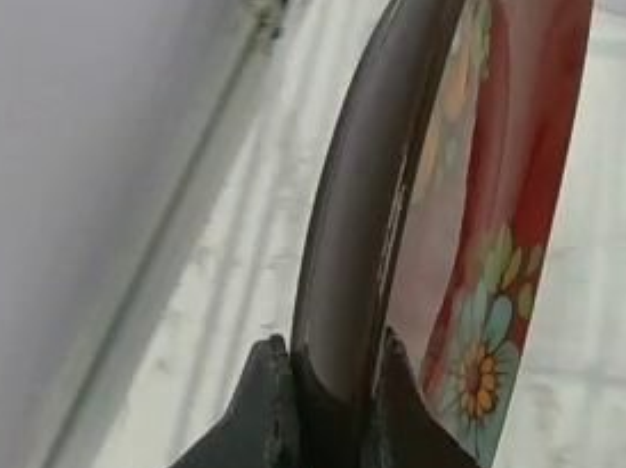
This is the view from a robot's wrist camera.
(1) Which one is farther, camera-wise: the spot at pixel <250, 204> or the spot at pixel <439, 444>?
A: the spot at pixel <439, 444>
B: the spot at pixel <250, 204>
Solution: B
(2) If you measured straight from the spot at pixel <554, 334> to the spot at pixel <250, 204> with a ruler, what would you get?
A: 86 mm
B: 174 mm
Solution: B
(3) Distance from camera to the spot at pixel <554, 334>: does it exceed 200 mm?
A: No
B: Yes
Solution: B
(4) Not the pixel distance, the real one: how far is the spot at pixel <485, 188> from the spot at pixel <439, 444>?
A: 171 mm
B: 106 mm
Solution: B
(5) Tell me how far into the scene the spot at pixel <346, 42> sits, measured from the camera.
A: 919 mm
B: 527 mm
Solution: B
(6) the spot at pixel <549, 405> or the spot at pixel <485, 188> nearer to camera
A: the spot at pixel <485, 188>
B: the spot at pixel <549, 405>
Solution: A
